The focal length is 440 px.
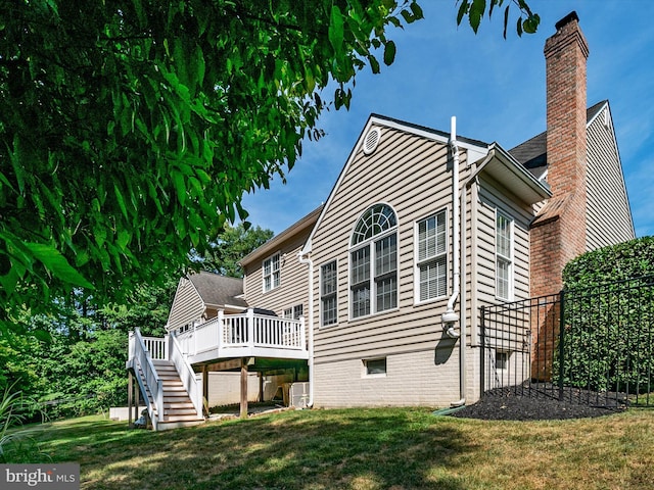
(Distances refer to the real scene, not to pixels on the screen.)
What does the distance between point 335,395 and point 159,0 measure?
10671 millimetres

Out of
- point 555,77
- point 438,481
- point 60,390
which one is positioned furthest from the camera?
point 60,390

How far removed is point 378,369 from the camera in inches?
406

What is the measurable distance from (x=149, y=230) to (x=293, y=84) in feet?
7.26

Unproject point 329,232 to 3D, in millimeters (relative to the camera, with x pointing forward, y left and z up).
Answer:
(12477, -72, 361)

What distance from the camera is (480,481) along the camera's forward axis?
4.07 m

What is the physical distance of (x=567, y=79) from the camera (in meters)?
10.0

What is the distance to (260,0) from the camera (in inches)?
83.7

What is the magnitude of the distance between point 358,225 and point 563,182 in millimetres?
4822

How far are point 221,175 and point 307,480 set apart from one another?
129 inches

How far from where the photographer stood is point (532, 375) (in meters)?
9.05

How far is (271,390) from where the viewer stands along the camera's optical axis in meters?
18.1

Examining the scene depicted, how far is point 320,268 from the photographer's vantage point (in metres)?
12.7

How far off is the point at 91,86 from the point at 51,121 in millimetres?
255

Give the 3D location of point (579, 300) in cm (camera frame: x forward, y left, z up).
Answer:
(781, -447, -98)

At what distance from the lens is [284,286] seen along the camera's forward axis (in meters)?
16.3

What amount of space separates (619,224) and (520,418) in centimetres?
994

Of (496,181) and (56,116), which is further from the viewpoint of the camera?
(496,181)

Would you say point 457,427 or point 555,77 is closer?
point 457,427

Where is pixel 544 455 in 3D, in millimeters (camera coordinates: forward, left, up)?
(4500, -2212, -2149)

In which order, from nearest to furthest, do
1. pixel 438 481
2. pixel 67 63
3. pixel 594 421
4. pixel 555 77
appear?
pixel 67 63, pixel 438 481, pixel 594 421, pixel 555 77

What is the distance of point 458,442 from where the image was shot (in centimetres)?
536

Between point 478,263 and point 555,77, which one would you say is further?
point 555,77
